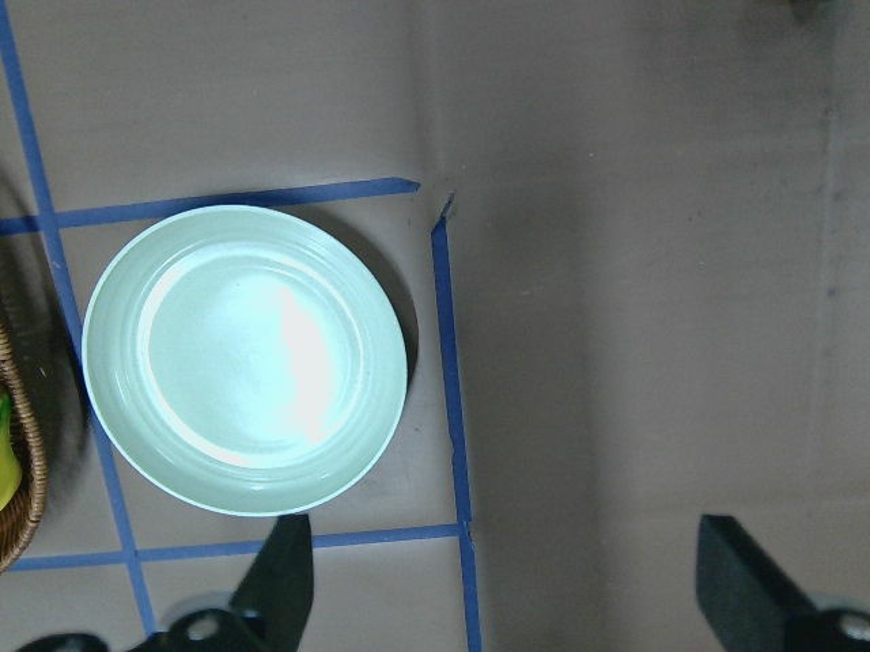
Width of the plate greater than 38 cm?
A: Yes B: No
Answer: B
what is distance of the plate to the camera
A: 40.2 cm B: 19.3 cm
Answer: A
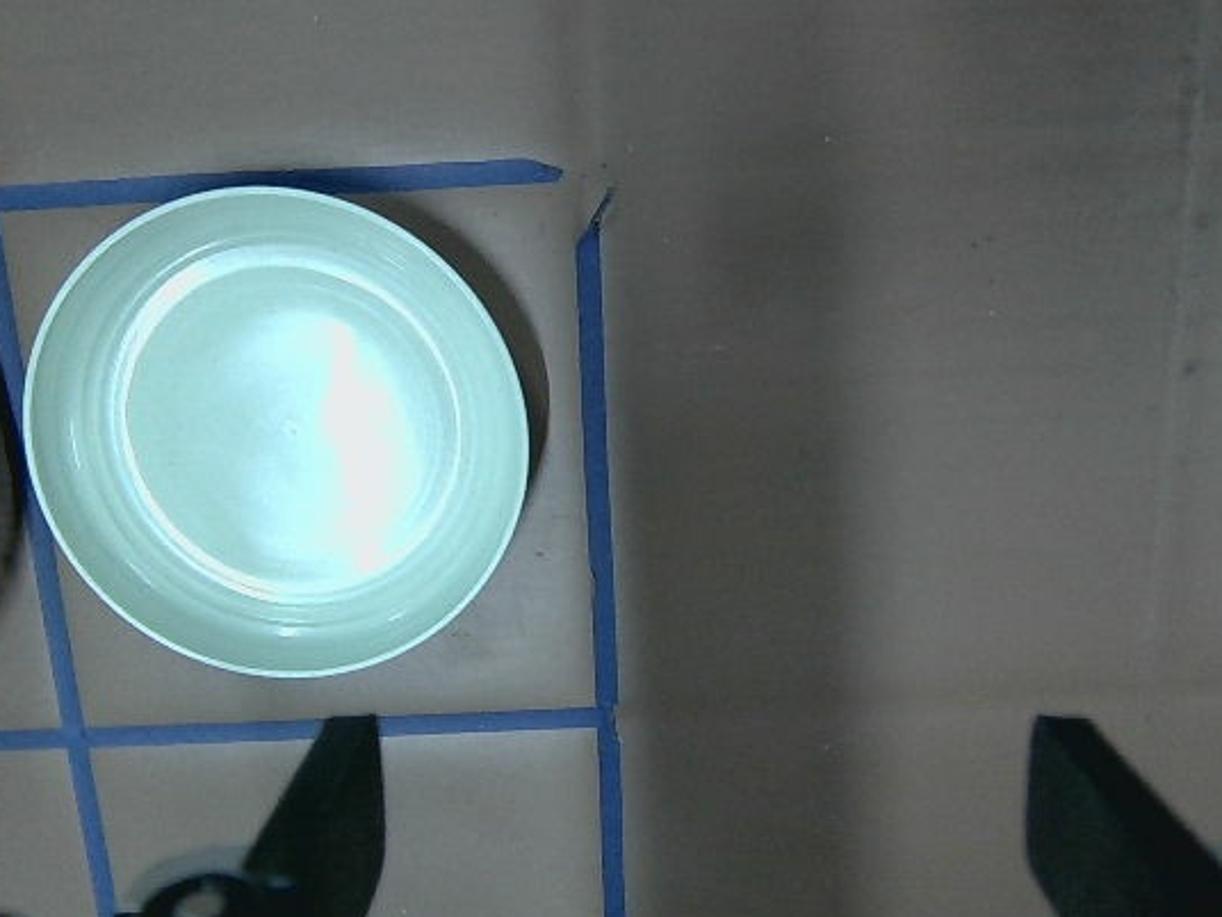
what is distance of the plate to the camera
A: 282.1 cm B: 43.3 cm C: 80.9 cm D: 151.1 cm
Answer: B
